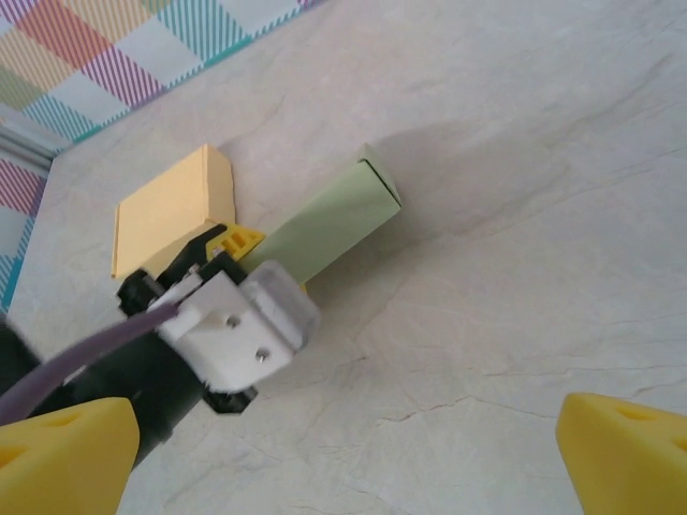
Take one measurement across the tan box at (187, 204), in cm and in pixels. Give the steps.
True size ~ 16.5 cm
Edges: (113, 256), (231, 174)
Size in the image = sqrt((231 - 113)**2 + (256 - 174)**2) = 144 px
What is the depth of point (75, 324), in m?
0.55
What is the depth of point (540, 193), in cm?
29.6
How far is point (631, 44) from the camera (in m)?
0.30
